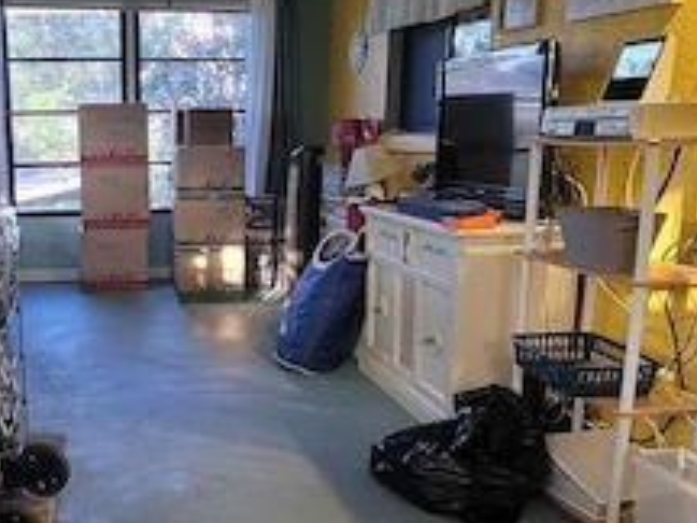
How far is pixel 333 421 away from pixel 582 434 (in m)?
0.99

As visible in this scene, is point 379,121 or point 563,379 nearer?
point 563,379

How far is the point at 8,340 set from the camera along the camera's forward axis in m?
3.26

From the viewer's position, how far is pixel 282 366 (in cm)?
423

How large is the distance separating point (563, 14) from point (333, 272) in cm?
156

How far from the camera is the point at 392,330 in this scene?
12.9ft

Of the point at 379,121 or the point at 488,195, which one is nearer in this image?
the point at 488,195

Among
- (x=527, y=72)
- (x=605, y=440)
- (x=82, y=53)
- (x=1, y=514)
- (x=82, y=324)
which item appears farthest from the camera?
(x=82, y=53)

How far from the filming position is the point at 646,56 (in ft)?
9.26

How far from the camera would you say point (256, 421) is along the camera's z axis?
3.42 metres

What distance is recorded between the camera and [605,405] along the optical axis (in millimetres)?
2573

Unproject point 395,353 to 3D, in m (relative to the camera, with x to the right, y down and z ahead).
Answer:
(0.18, 0.42, 3.89)

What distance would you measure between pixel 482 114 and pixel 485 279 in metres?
0.82

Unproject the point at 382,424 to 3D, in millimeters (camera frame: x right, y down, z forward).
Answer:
(113, 676, 3506)

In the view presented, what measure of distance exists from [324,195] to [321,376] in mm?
2057

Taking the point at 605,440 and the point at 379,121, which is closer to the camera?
the point at 605,440

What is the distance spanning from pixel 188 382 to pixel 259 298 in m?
2.03

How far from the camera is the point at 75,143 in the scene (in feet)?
21.0

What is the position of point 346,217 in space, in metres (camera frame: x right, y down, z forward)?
(-0.05, -0.24, 5.05)

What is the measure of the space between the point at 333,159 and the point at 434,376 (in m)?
2.89

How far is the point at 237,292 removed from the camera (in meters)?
5.98

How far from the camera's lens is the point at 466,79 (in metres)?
3.88

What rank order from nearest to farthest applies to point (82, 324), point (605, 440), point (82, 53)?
1. point (605, 440)
2. point (82, 324)
3. point (82, 53)
